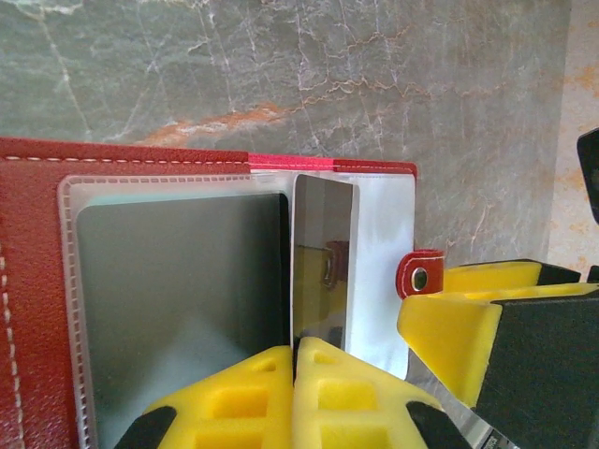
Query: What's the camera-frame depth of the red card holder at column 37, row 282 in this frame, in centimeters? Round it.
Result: 7 cm.
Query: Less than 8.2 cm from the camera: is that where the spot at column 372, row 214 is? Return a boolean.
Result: False
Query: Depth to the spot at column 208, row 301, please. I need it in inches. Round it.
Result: 4 in.
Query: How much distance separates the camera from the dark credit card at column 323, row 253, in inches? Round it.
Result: 5 in.
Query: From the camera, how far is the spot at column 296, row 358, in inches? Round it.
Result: 3 in.
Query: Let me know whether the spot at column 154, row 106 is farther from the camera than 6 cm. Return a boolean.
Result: True
